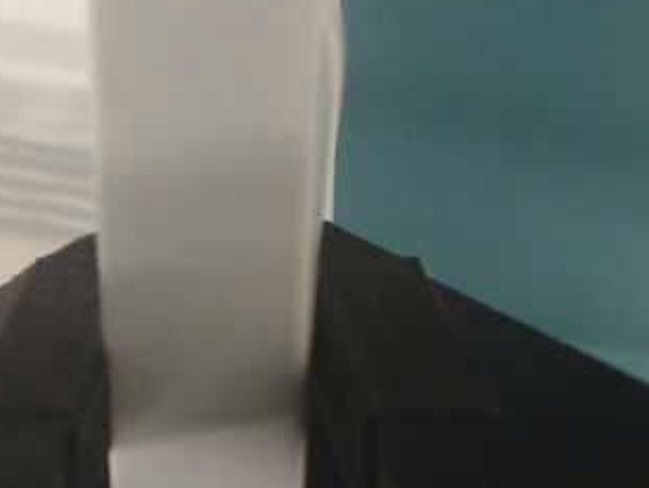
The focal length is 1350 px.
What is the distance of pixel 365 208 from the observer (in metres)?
0.496

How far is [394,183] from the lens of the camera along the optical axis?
0.490 m

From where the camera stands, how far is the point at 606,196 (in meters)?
0.478

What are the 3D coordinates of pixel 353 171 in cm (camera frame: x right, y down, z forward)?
(1.1, -2.6, 49.0)

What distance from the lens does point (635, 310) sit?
498mm

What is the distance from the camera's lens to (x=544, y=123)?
0.468 meters

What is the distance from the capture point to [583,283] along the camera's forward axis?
1.627 ft

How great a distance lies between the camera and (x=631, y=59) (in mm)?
451

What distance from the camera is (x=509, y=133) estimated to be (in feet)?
1.550

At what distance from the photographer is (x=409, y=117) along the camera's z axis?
47.6 centimetres
